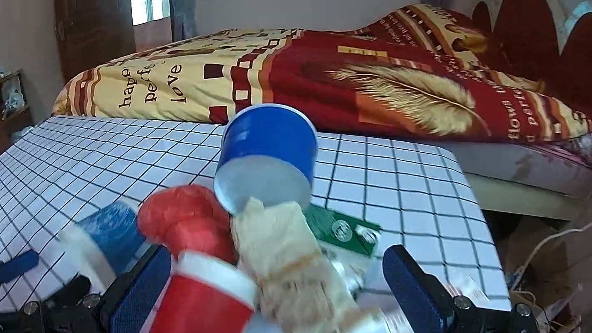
To fit around the blue cup at pixel (x=269, y=142), the fingers should spread 6.4 cm.
The blue cup at pixel (x=269, y=142) lies at a distance from the red cup at pixel (x=207, y=305) of about 11.0 cm.
